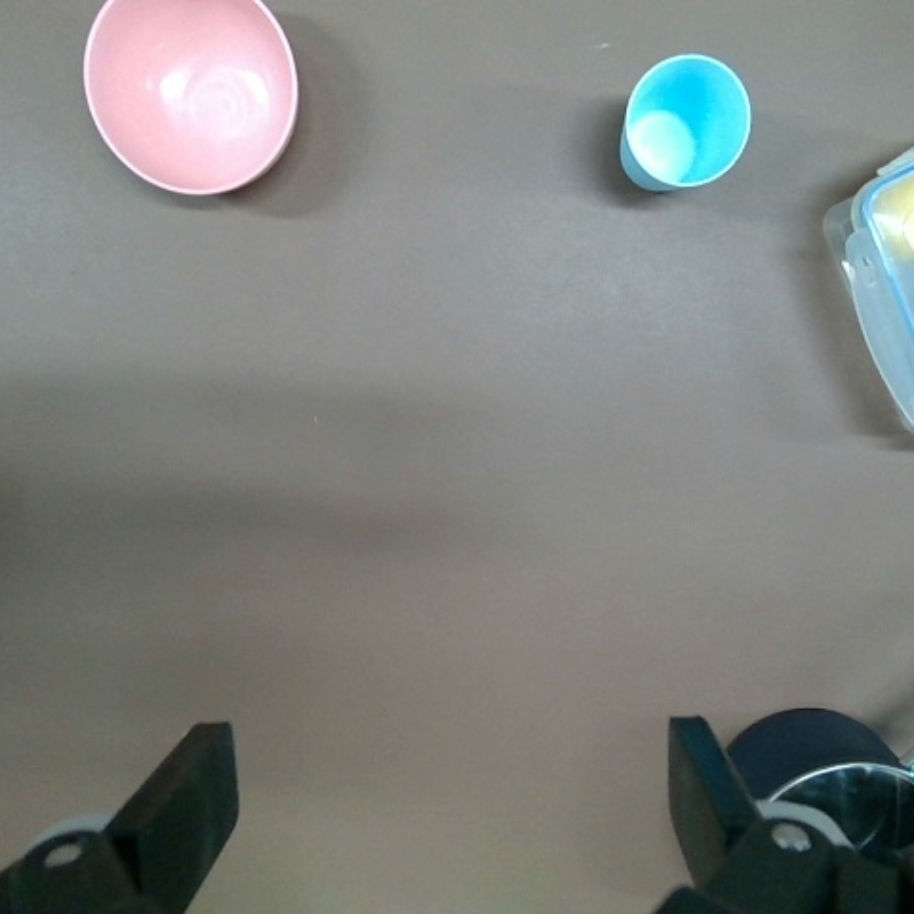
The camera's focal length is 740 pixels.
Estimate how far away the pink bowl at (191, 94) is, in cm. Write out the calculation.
Real span ≈ 12.8 cm
Edge pixels: (86, 97), (296, 97)
Span in the image = 296 - 86 = 210 px
Distance from the camera = focal length × real span / span in the image = 740 × 12.8 / 210 = 45.1 cm
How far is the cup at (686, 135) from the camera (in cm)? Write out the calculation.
Real span ≈ 8.4 cm
Edge pixels: (686, 56), (686, 187)
Span in the image = 187 - 56 = 131 px
Distance from the camera = focal length × real span / span in the image = 740 × 8.4 / 131 = 47.5 cm
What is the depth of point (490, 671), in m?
0.59
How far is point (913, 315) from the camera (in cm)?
47.6
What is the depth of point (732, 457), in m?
0.56
